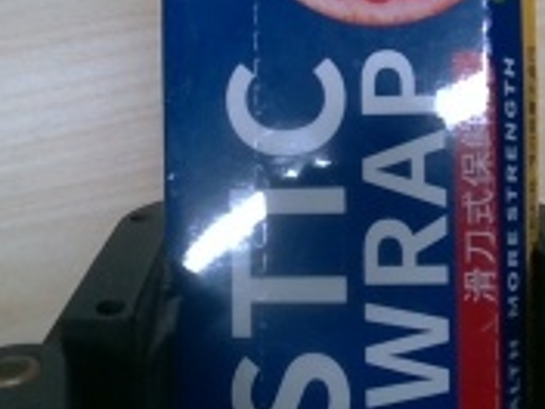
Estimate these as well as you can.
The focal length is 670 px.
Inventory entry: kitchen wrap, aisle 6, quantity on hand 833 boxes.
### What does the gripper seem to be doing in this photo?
Handling a plastic wrap box

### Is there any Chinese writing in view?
Yes, on a red strip

### What is the depth value of the plastic wrap box near (x=348, y=224)?
0.083 m

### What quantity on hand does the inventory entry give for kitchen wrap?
The entry gives 833 boxes on hand.

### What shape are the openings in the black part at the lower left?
Round

